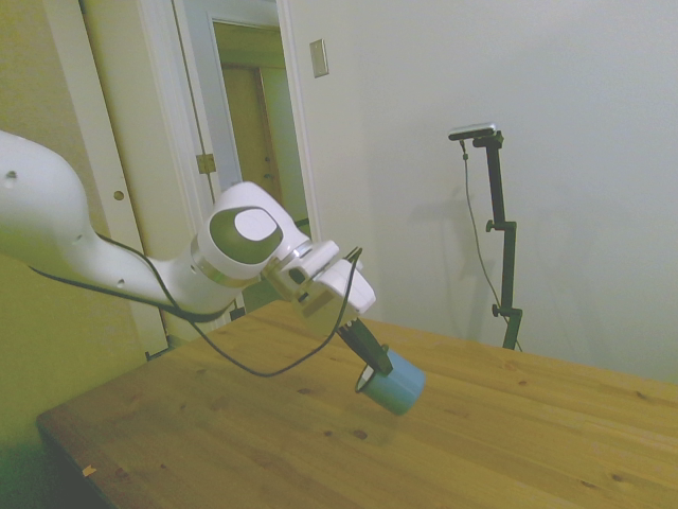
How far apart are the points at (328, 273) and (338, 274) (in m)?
0.013
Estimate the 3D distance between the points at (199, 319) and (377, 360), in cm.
25.9
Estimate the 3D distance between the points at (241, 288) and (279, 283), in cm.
6.7
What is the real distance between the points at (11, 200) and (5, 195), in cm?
0.5
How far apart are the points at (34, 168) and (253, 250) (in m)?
0.230
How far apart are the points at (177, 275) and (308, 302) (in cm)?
19.4
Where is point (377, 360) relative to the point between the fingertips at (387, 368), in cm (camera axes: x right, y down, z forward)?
-1.5, -1.6, -1.3
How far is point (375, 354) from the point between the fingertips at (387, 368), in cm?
3.3
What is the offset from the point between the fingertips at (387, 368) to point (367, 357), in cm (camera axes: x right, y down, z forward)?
-3.0, -1.6, -0.2
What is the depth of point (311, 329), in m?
0.689
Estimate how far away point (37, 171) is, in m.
0.370
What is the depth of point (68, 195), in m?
0.390
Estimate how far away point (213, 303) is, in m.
0.551
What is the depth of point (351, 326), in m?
0.599
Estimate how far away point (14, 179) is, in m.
0.355
